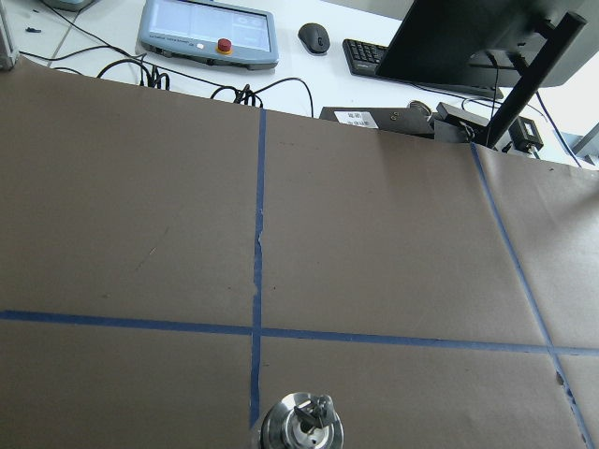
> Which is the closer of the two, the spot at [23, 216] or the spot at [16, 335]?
the spot at [16, 335]
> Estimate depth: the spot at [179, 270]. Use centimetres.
about 50.8 cm
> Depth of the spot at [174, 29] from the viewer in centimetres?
about 93.9 cm
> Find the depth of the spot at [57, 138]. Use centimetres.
about 57.9 cm
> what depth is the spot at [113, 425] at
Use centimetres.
about 39.5 cm
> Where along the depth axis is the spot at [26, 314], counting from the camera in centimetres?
about 43.3 cm
